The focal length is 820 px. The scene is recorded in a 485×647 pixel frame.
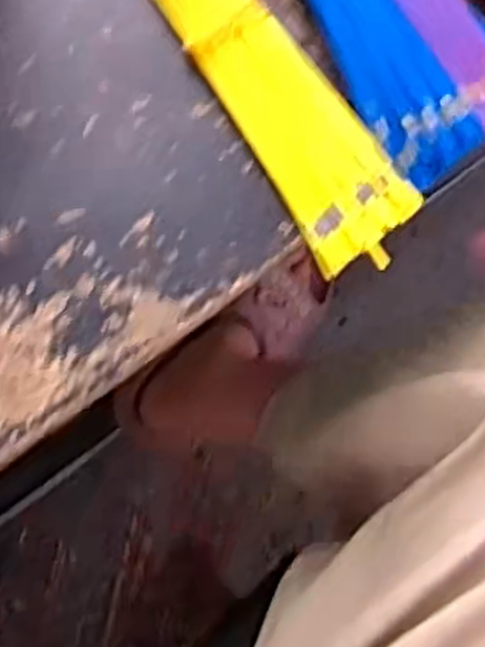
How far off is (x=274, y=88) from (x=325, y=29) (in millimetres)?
48

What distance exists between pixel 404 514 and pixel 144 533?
457 mm

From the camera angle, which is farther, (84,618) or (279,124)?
(84,618)

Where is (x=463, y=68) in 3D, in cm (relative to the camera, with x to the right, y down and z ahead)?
(12.2, -14.0, 43.3)

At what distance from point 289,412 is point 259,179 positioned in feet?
0.81

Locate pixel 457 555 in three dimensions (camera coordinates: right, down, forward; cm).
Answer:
(11.8, 12.3, 47.8)

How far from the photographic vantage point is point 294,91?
42.8cm

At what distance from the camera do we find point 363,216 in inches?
16.53

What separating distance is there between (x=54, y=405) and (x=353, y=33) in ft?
0.82

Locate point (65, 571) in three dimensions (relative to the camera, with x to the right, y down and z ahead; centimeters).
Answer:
(-18.4, 25.1, 91.9)

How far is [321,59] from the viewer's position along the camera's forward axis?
437 mm

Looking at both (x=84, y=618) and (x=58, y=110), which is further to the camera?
(x=84, y=618)

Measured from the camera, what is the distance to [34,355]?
401 mm

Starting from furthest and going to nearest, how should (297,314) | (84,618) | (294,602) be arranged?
(84,618) > (297,314) > (294,602)

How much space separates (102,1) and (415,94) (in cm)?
18.2

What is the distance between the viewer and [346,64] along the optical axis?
0.43 m

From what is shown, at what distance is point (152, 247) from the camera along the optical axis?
41.5cm

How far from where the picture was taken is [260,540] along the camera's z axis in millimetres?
946

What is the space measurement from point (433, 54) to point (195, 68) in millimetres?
131

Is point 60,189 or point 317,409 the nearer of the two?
point 60,189

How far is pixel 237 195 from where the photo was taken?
42.2 cm

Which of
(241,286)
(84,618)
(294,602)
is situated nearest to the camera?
(241,286)

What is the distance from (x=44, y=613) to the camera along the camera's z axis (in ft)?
2.99
